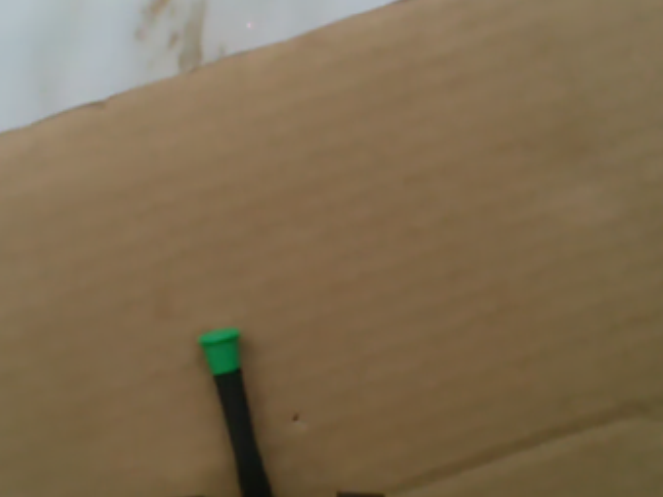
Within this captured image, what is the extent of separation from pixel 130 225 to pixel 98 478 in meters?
0.07

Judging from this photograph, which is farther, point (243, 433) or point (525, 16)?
point (525, 16)

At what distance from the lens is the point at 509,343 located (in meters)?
0.27

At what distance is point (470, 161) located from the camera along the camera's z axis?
0.27 metres

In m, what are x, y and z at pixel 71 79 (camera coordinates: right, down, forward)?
(-0.079, -0.051, 0.265)

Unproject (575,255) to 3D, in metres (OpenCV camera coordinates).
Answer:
(0.074, 0.002, 0.274)

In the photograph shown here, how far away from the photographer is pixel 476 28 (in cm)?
27.3

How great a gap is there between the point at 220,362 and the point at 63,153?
77 mm

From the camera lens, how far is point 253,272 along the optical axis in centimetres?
26.3

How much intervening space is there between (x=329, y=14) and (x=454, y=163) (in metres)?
0.06

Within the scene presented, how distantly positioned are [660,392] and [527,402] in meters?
0.04

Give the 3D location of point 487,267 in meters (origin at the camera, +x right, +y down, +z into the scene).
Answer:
(0.047, 0.006, 0.271)

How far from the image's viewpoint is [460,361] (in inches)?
10.59

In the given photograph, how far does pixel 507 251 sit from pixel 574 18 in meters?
0.07

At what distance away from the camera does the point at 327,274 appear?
0.871 ft

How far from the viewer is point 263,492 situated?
0.838ft

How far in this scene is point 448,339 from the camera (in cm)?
26.9

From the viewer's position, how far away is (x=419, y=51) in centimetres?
27.1

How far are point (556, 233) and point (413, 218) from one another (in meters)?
0.04
